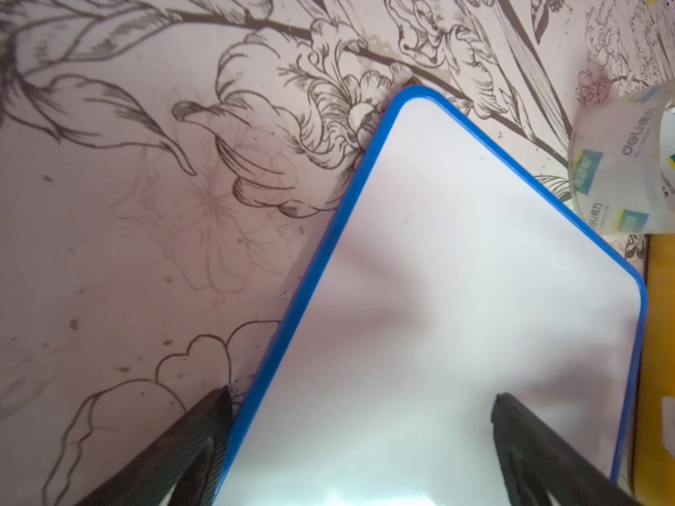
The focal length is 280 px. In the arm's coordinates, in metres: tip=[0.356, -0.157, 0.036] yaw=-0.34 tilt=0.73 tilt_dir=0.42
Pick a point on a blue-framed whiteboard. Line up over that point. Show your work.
Blue-framed whiteboard: pixel (465, 296)
Spot straight below the gripper: (331, 380)
Offset right in the picture ≈ 0.073 m
Offset up in the picture ≈ 0.027 m
Picture right, in the arm's axes = (cos(yaw), sin(yaw)) = (cos(-0.34), sin(-0.34)) = (0.943, -0.333)
Picture up, in the arm's axes = (-sin(yaw), cos(yaw)) = (0.333, 0.943)
Move = offset right × picture right + offset up × picture up = 0.073 × (0.943, -0.333) + 0.027 × (0.333, 0.943) = (0.078, 0.001) m
Goal = tip + move = (0.356, -0.157) + (0.078, 0.001) = (0.434, -0.156) m
Length of the move = √(0.078² + 0.001²) = 0.078 m
Lined up before the move (within 0.02 m)? 0.078 ≥ 0.02, so no
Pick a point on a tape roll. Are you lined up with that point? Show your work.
Tape roll: pixel (628, 174)
Spot straight below the gripper: (331, 380)
Offset right in the picture ≈ 0.204 m
Offset up in the picture ≈ 0.096 m
Picture right, in the arm's axes = (cos(yaw), sin(yaw)) = (cos(-0.34), sin(-0.34)) = (0.943, -0.333)
Picture up, in the arm's axes = (-sin(yaw), cos(yaw)) = (0.333, 0.943)
Move = offset right × picture right + offset up × picture up = 0.204 × (0.943, -0.333) + 0.096 × (0.333, 0.943) = (0.224, 0.023) m
Goal = tip + move = (0.356, -0.157) + (0.224, 0.023) = (0.580, -0.134) m
Length of the move = √(0.224² + 0.023²) = 0.225 m
Lined up (within 0.02 m)? 0.225 ≥ 0.02, so no
